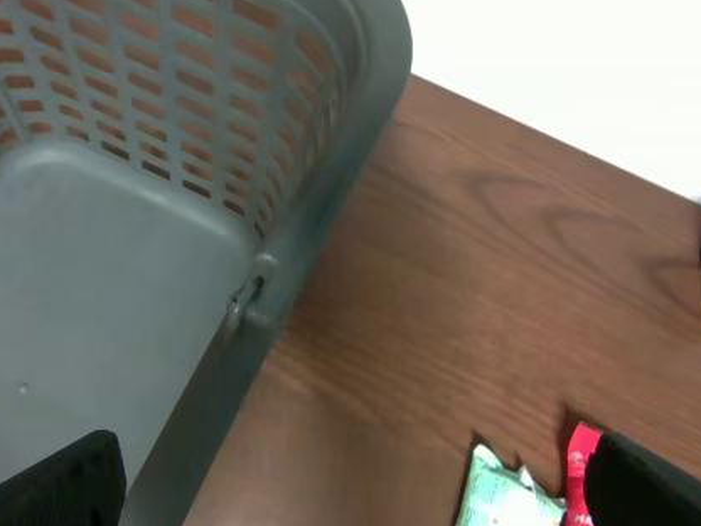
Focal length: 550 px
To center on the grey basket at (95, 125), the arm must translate left.
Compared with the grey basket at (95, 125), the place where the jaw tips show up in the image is lower.
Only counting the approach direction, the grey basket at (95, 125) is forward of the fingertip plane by 36 centimeters.
